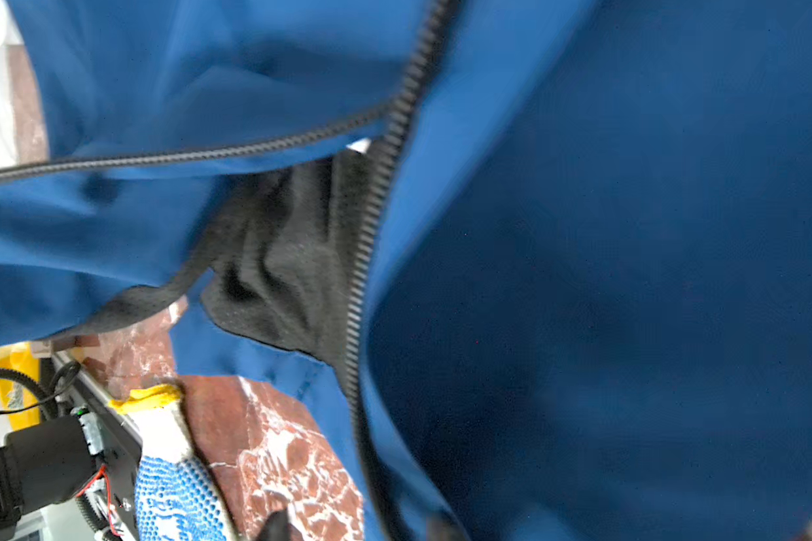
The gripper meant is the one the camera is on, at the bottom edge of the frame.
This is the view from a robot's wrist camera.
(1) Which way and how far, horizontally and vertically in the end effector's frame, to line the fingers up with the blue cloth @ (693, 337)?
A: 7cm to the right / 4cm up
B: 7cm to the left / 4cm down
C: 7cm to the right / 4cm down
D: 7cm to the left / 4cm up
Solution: A: 7cm to the right / 4cm up
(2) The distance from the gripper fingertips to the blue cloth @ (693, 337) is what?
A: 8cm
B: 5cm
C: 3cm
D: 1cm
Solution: A: 8cm
